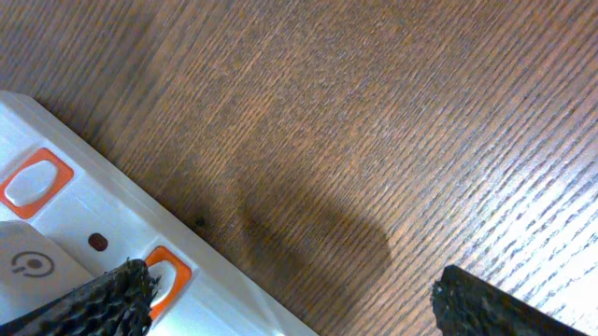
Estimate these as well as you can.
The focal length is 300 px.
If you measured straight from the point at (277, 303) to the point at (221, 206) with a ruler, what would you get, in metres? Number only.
0.044
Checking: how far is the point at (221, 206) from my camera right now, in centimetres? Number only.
12.2
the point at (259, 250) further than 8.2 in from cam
no
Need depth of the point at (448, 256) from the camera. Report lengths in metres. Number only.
0.115
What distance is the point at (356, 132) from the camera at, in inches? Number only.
4.6
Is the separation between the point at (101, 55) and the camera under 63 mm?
no
